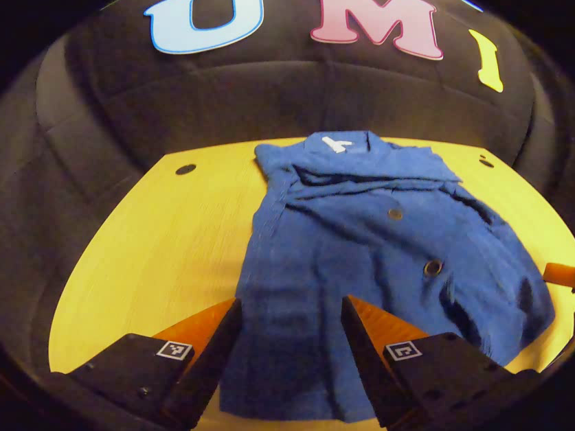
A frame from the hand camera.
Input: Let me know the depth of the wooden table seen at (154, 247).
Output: Approximately 282 mm
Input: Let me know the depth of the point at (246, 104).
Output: Approximately 474 mm
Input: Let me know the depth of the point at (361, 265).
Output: Approximately 232 mm
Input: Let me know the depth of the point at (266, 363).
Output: Approximately 155 mm
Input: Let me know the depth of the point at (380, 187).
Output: Approximately 337 mm
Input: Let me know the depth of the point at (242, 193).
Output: Approximately 370 mm
